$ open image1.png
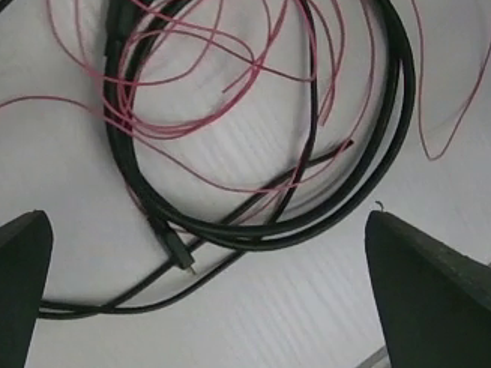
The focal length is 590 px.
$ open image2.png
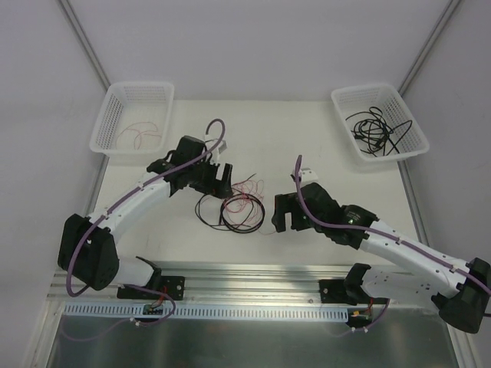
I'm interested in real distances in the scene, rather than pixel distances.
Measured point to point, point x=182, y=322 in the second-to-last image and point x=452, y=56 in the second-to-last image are 19.4 cm apart.
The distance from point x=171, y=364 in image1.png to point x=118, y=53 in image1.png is 15.5 cm.
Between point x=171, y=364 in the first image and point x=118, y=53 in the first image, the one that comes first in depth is point x=118, y=53 in the first image.
